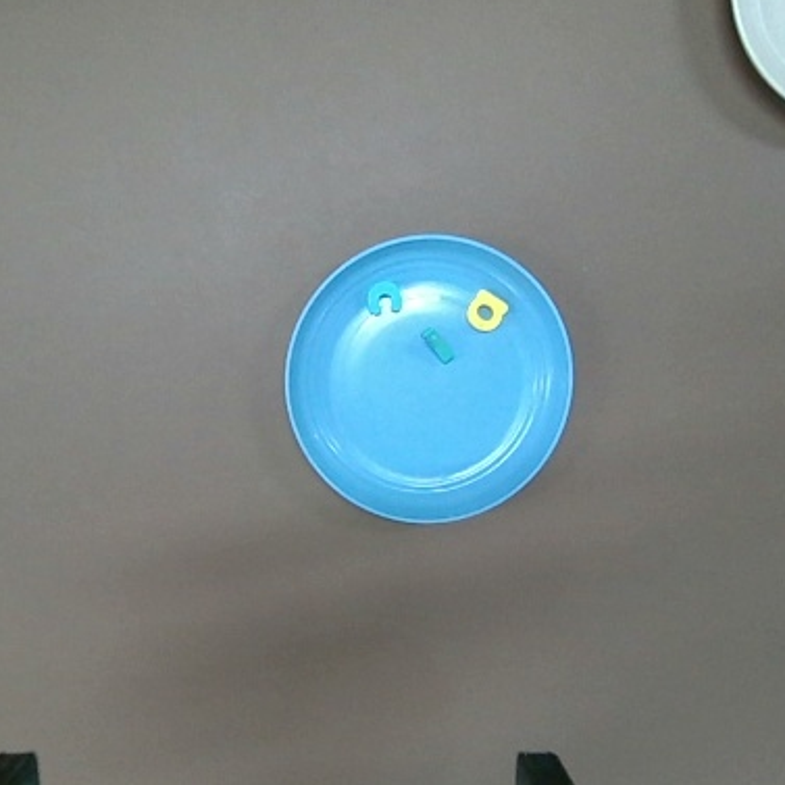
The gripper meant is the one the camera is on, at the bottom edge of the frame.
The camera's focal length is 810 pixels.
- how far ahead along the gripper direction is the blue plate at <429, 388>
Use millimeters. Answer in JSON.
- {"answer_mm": 415}
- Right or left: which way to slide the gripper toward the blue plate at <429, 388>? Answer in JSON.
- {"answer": "right"}
